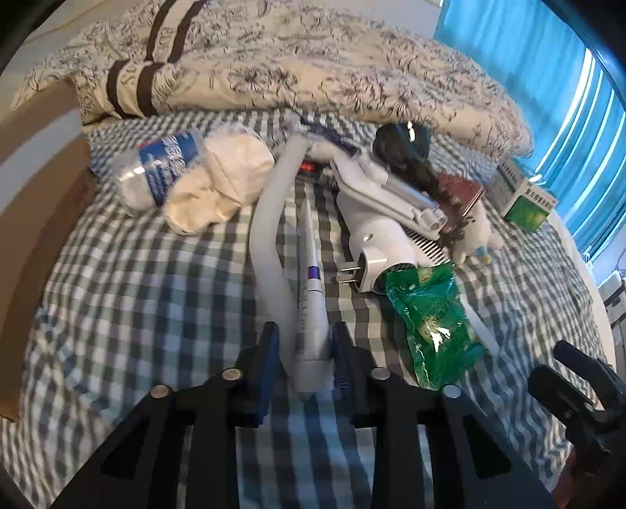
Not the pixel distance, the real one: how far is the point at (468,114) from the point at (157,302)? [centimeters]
60.6 cm
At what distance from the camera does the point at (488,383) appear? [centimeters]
12.9 cm
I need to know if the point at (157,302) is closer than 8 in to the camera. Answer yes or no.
Yes
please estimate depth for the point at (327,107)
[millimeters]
340 mm
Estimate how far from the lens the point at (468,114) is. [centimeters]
34.6 cm
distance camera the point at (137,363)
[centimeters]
11.3 cm
